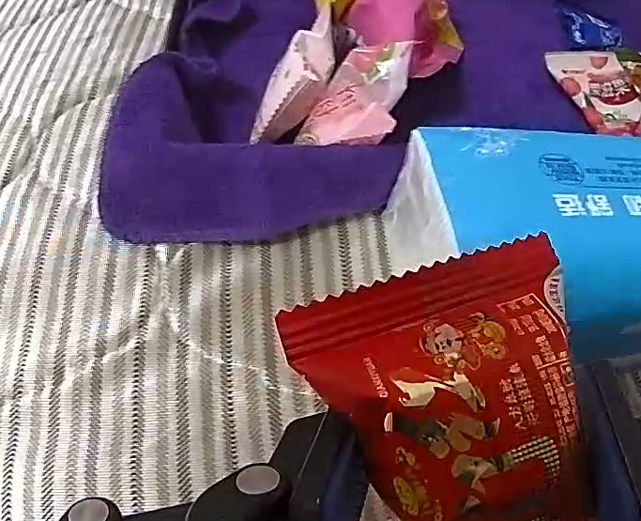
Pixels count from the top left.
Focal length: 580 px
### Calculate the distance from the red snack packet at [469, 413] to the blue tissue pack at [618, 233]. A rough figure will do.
11 cm

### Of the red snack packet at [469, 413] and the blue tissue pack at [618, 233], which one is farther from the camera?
the blue tissue pack

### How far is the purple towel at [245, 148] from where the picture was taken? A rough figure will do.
21 cm

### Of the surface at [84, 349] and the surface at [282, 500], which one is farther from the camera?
the surface at [84, 349]

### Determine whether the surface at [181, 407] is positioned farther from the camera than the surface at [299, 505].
yes

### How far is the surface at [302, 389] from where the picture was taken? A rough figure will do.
20 cm

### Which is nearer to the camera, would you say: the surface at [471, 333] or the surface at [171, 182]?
the surface at [471, 333]

